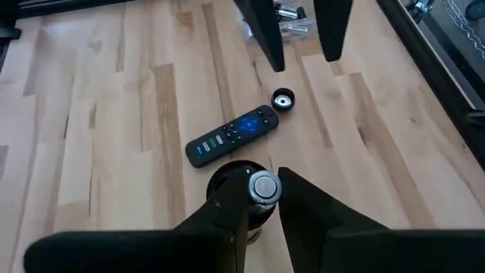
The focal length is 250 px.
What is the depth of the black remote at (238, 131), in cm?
35.6
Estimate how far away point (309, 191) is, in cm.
8.0
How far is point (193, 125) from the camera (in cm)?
37.7
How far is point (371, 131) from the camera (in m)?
0.358
